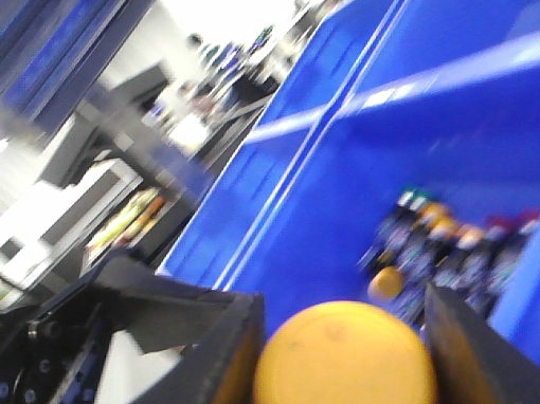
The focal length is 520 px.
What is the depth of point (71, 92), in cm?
94.2
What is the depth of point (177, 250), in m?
1.014
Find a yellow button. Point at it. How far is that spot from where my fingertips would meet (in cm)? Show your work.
Where the fingertips would meet: pixel (348, 330), depth ≈ 11.7 cm
Yellow button: pixel (344, 379), depth ≈ 9.7 cm
Forward = object depth - fingertip depth = 9.7 - 11.7 = -2.0 cm
Right of the fingertips ≈ -0.1 cm
Down from the fingertips ≈ 0.4 cm
Total distance = √(forward² + right² + down²) = √((-2.0)² + (-0.1)² + 0.4²) = 2.0 cm
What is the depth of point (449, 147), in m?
0.554
